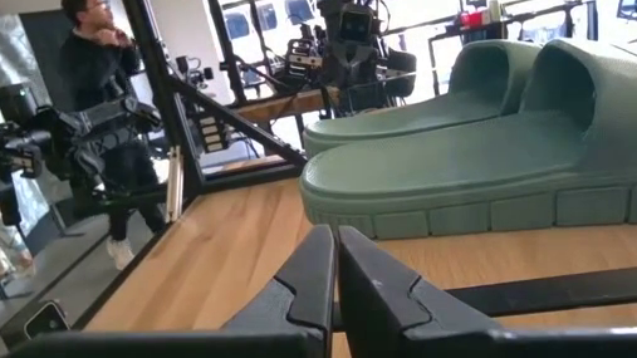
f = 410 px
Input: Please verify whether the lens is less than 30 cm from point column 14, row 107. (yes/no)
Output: No.
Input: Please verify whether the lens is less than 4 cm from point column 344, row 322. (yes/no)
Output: No.
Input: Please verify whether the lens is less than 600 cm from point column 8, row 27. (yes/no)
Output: Yes.
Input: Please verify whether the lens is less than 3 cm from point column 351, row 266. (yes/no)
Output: No.
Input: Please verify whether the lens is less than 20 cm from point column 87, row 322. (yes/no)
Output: No.
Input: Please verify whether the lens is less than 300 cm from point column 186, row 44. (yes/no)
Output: No.
